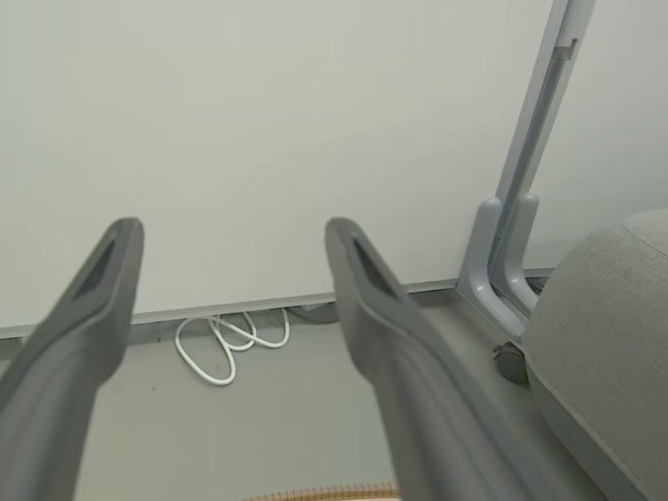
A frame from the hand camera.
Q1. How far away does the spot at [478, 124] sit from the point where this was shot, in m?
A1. 0.776 m

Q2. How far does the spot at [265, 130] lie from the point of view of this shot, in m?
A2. 0.646 m

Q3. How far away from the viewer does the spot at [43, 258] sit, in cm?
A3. 62.0 cm

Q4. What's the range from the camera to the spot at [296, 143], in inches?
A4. 26.6 in

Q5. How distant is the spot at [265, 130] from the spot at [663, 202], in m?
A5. 0.831 m

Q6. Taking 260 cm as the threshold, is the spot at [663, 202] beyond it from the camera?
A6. nope

